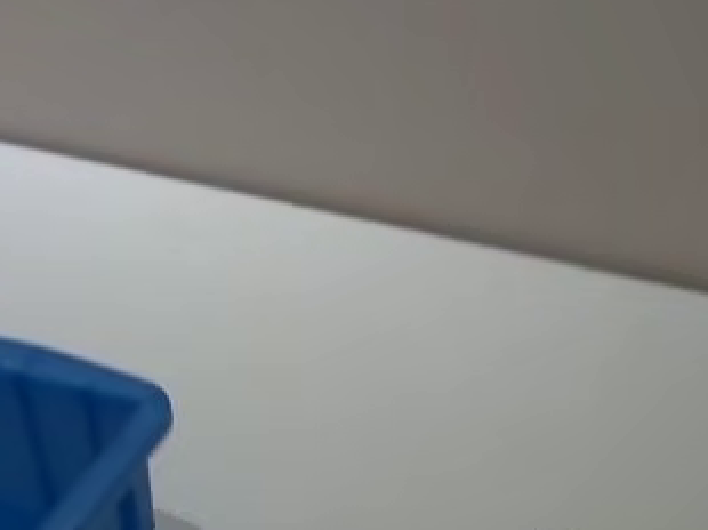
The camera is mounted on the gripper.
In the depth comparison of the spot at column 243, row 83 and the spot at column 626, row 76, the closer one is the spot at column 626, row 76.
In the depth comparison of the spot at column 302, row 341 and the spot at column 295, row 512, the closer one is the spot at column 295, row 512.
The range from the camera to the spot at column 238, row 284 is 46.9 cm.
